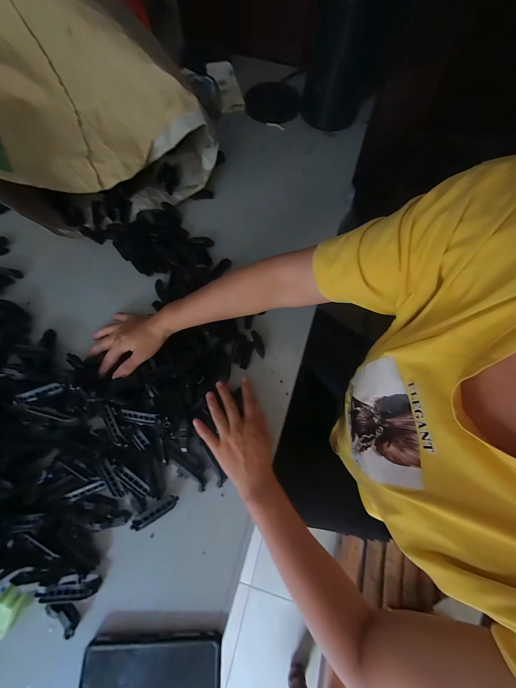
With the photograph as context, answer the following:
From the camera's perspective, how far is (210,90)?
0.61m

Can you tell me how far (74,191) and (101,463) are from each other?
0.49 meters

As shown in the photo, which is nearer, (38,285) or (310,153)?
(38,285)

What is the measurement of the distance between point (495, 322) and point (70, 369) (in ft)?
1.72

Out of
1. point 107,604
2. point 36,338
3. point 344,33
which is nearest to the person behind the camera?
point 107,604

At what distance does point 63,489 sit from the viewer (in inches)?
13.20

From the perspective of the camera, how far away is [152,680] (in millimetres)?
283

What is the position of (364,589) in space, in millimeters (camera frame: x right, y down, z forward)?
(239, 549, 512)

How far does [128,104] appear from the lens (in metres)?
0.43

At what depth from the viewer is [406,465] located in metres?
0.22

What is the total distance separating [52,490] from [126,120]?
657 millimetres

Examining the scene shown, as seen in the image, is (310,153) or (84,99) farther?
(310,153)

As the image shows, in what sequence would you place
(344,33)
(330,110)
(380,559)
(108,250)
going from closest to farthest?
(108,250)
(380,559)
(344,33)
(330,110)

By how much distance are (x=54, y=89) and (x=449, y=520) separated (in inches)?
34.54

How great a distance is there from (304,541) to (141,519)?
9.10 inches

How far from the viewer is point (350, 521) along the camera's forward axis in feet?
1.53

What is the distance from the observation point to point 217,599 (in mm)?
326

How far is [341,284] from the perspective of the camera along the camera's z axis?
245 millimetres

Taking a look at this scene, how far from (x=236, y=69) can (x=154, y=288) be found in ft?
2.58

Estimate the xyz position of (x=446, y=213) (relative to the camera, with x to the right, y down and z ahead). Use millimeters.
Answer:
(145, -101, 176)

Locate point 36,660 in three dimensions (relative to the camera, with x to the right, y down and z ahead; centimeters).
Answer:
(-28.9, 41.4, 29.9)

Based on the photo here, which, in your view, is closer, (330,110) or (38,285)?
(38,285)

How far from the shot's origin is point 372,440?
0.26 metres
